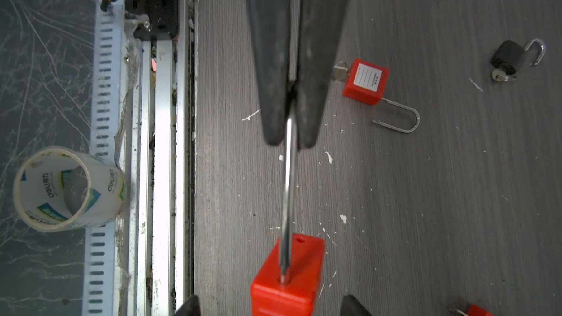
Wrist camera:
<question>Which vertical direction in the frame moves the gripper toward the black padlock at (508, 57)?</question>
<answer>Up.</answer>
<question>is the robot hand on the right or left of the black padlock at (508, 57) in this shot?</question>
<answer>Left.</answer>
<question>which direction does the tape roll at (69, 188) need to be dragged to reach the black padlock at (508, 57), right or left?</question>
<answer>Right.</answer>
